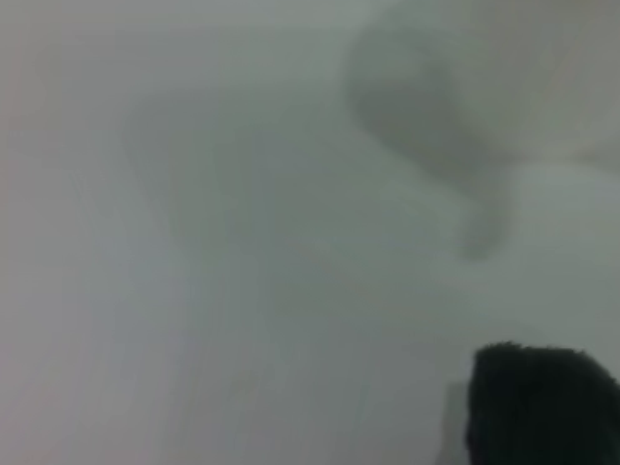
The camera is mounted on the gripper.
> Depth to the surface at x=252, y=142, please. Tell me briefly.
I'd estimate 11.6 inches.
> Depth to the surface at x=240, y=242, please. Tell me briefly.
I'd estimate 10.8 inches.
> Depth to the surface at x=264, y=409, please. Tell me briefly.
I'd estimate 9.8 inches.
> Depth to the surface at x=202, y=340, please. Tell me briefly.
I'd estimate 10.2 inches.
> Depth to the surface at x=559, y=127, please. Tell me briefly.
I'd estimate 10.4 inches.
